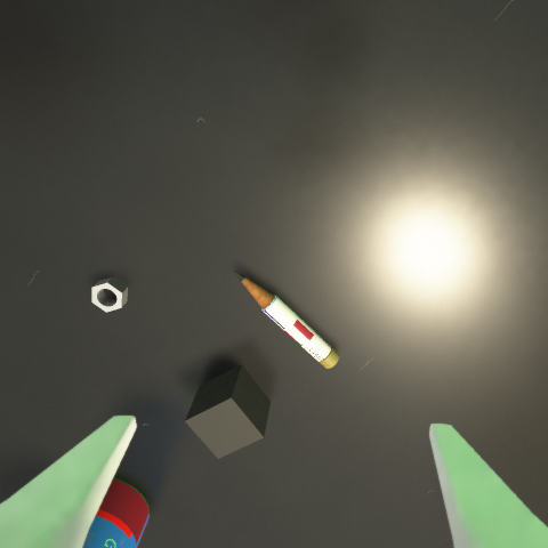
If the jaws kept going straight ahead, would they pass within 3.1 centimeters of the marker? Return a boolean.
false
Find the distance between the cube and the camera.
about 31.8 centimeters
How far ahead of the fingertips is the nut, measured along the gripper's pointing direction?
about 18.4 centimeters
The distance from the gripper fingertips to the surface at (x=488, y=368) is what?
about 25.2 centimeters
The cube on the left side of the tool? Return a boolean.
true
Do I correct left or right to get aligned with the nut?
left
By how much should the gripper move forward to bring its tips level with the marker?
about 17.4 centimeters
